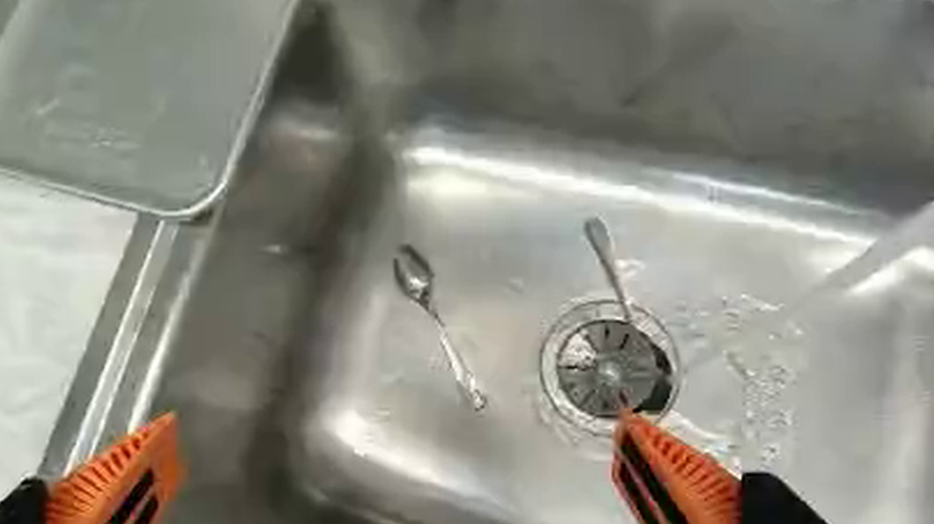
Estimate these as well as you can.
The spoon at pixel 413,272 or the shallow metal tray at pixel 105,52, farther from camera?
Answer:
The spoon.
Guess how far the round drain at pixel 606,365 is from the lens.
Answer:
About 48.7 cm.
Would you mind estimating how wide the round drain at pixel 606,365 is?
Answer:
About 11.2 cm.
